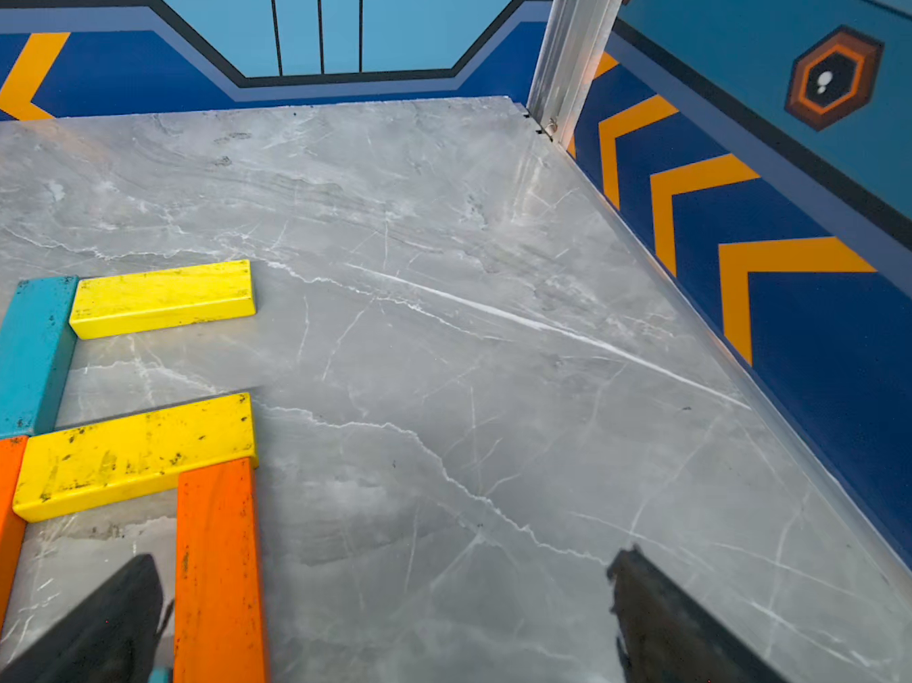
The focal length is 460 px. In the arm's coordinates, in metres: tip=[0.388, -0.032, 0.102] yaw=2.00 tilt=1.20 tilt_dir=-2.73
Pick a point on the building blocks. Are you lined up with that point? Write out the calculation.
Building blocks: at (138, 458)
Spot straight below the gripper: (376, 653)
Error right in the picture ≈ -0.100 m
Error up in the picture ≈ 0.058 m
Picture right, in the arm's axes = (cos(yaw), sin(yaw)) = (cos(2.00), sin(2.00)) = (-0.416, 0.909)
Picture up, in the arm's axes = (-sin(yaw), cos(yaw)) = (-0.909, -0.416)
Move = error right × picture right + error up × picture up = -0.100 × (-0.416, 0.909) + 0.058 × (-0.909, -0.416) = (-0.011, -0.115) m
Goal = tip + move = (0.388, -0.032) + (-0.011, -0.115) = (0.377, -0.147) m
Length of the move = √((-0.011)² + (-0.115)²) = 0.116 m
Lined up (within 0.02 m)? 0.116 ≥ 0.02, so no
